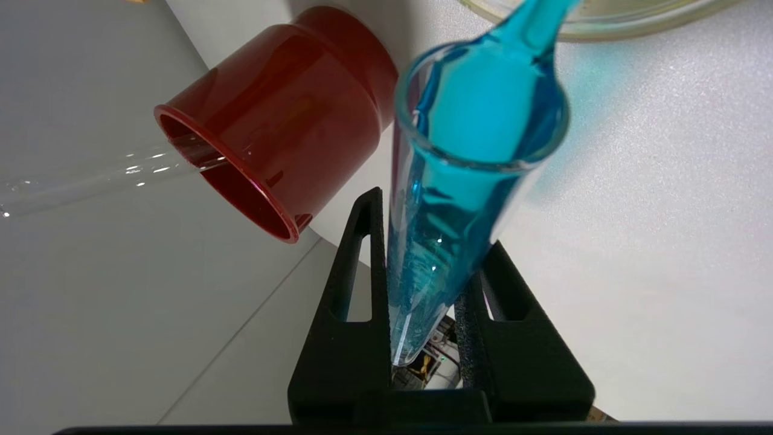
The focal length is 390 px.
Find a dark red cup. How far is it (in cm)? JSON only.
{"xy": [290, 121], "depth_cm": 15.6}
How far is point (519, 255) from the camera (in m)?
0.245
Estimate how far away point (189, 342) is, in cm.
46.7
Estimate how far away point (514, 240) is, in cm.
23.7
